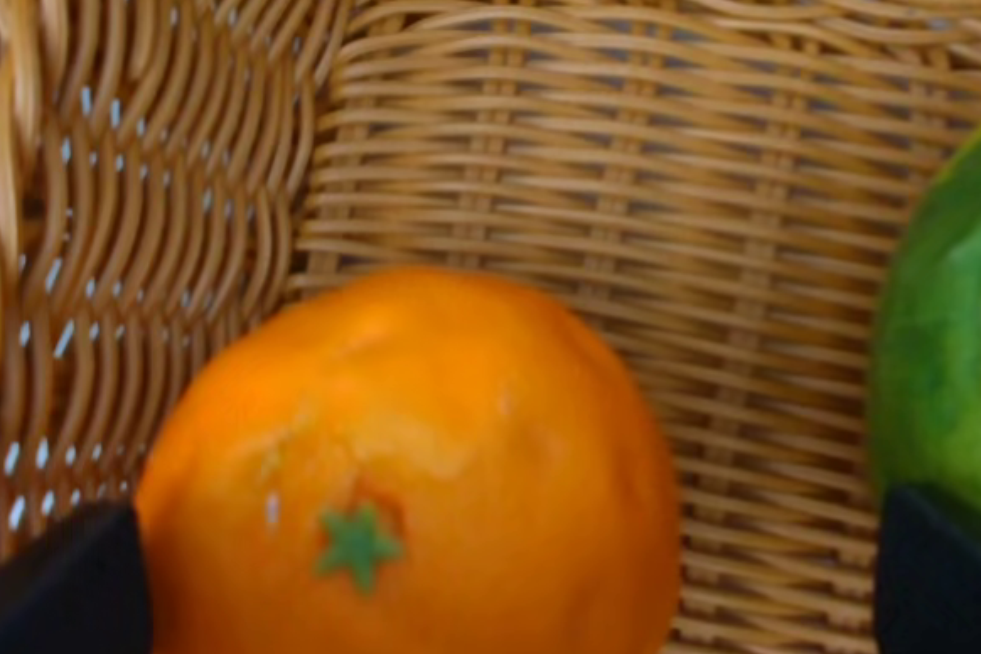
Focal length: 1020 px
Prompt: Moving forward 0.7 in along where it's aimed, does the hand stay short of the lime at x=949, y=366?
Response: yes

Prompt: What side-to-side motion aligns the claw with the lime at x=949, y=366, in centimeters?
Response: right 6.5

